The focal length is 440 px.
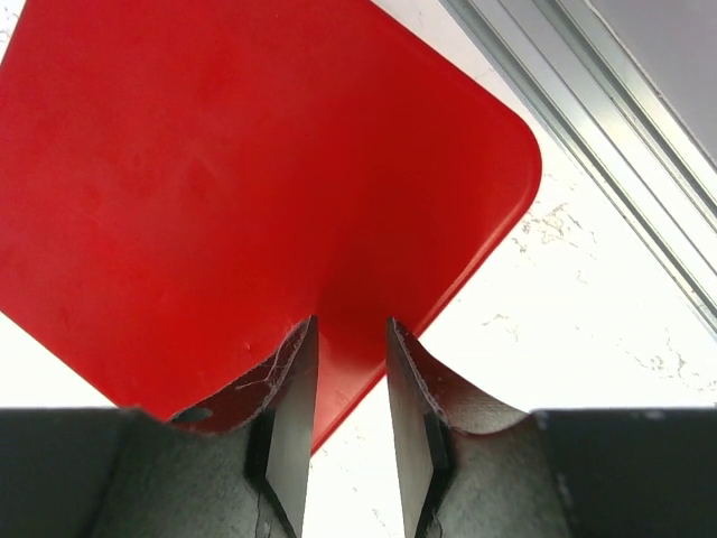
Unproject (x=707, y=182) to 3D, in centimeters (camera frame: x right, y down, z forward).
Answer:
(15.8, -4.0, 19.5)

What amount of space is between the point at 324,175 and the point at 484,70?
100 mm

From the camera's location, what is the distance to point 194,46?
148mm

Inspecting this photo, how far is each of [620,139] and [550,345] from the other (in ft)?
0.34

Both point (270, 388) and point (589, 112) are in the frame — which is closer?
point (270, 388)

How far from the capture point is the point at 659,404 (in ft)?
0.71

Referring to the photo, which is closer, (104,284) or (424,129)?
(424,129)

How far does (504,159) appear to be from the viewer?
14.1cm

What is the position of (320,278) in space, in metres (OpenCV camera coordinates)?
(-0.013, 0.003, 0.158)

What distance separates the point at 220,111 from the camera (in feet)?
0.49

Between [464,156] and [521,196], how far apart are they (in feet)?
0.08

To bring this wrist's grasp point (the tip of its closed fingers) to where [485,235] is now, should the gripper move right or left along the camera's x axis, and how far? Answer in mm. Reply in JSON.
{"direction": "right", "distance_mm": 46}

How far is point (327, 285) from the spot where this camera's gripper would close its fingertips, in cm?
2.0

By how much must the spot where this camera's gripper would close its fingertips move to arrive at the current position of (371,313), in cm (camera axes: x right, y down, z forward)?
(0.7, -0.5, 1.0)

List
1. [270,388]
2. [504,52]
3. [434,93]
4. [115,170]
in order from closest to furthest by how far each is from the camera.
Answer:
[270,388] → [434,93] → [115,170] → [504,52]

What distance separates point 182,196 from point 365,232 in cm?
6.8

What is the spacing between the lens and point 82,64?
15.4cm

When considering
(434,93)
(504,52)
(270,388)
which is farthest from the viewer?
(504,52)

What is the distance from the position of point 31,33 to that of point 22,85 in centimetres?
1.8

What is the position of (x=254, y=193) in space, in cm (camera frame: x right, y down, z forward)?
(-3.6, -2.7, 15.4)

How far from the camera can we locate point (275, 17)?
14.3 cm

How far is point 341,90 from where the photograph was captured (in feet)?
0.47

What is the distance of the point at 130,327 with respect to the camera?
0.17 meters

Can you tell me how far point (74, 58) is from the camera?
0.15 meters

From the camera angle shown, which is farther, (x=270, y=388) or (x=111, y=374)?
(x=111, y=374)

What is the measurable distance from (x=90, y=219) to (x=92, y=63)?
0.06 m

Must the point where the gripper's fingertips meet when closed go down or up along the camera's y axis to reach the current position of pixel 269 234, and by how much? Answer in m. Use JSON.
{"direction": "up", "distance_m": 0.033}
